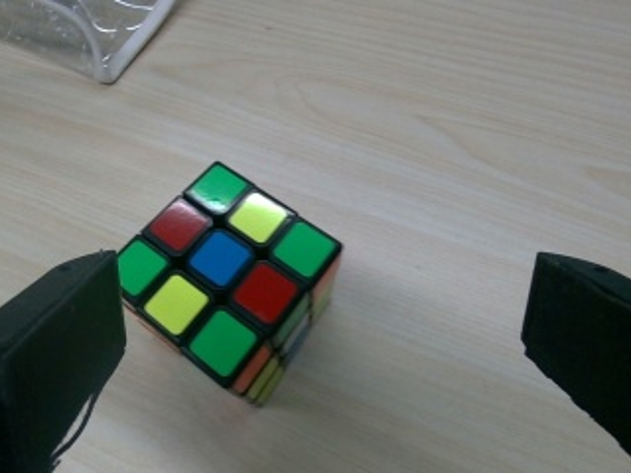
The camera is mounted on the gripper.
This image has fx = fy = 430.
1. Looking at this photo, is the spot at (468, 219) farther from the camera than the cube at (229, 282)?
yes
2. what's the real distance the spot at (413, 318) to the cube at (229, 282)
3.5 in
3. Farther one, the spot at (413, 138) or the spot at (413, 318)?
the spot at (413, 138)
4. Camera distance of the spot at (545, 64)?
10.2 in
